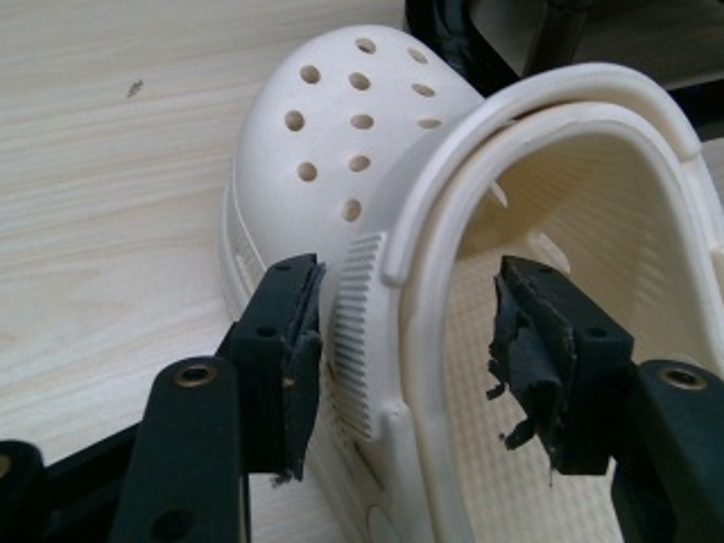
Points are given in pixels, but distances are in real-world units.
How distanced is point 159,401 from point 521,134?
0.077 m

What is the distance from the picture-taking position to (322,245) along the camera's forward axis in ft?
0.386

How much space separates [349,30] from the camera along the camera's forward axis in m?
0.176

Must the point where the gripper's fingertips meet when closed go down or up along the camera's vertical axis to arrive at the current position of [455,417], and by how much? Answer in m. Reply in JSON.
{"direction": "down", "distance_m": 0.042}

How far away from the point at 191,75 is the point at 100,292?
14.7 centimetres

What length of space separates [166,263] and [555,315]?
166 millimetres

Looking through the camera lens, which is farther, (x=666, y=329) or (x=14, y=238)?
(x=14, y=238)

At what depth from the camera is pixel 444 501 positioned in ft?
0.281

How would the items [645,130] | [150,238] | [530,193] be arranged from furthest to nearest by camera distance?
[150,238] → [530,193] → [645,130]

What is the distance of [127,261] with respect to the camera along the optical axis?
0.668 ft

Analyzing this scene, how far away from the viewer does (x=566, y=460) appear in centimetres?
7.6

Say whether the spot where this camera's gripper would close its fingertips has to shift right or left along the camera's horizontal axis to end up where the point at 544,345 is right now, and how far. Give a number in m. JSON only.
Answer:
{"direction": "right", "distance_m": 0.020}

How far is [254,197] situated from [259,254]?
0.056 ft

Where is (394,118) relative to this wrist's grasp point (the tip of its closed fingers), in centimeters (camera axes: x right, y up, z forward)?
(-0.1, 5.3, 3.3)

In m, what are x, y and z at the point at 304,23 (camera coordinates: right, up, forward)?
(-0.037, 0.158, 0.313)

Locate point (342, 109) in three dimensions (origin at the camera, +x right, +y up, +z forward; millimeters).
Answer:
(-6, 50, 152)

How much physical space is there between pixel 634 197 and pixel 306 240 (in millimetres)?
79

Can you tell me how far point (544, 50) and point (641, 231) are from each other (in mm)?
99

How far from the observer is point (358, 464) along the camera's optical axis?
0.088 meters

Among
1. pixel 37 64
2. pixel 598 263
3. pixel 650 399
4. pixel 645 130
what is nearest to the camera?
pixel 650 399

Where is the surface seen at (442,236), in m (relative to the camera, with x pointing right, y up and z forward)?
(0.014, 0.006, 0.089)

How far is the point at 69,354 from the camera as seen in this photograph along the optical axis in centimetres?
17.9

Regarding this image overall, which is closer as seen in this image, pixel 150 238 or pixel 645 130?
pixel 645 130

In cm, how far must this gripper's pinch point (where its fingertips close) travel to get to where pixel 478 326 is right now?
8.0

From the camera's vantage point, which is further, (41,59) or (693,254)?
(41,59)

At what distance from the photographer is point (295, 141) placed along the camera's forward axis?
14.4cm

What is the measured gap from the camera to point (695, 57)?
0.290 metres
